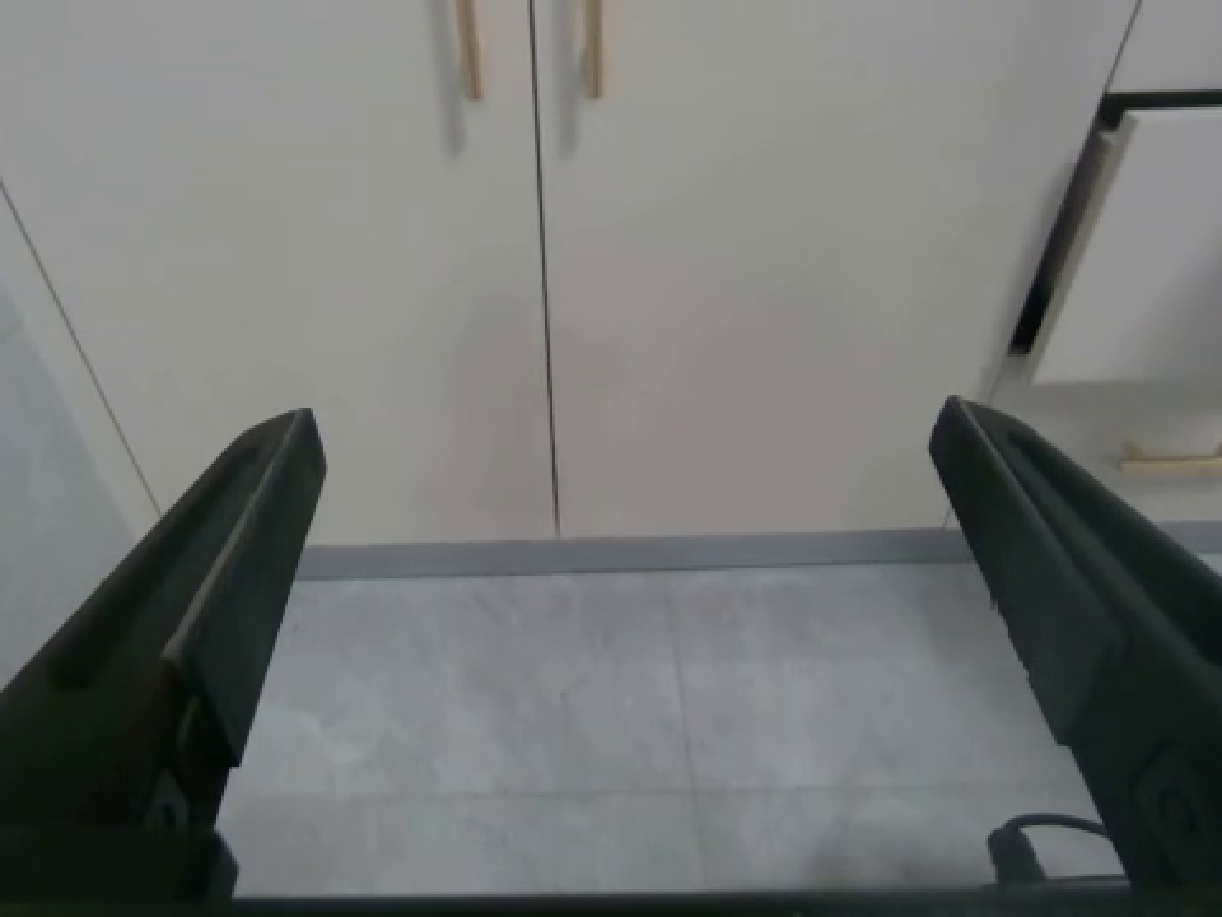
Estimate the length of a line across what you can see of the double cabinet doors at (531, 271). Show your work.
True span ≈ 81.7 cm
Opposite edges: (47, 271), (1029, 271)
Apparent span = 1029 - 47 = 982 px
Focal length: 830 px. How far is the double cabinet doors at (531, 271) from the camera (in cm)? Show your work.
Distance from the camera = focal length * true span / apparent span = 830 * 81.7 / 982 = 69.1 cm
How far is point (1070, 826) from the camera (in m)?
0.773
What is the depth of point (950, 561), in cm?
102.5
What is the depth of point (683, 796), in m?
0.817
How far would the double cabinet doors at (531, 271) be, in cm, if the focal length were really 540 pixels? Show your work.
Distance from the camera = focal length * true span / apparent span = 540 * 81.7 / 982 = 44.9 cm
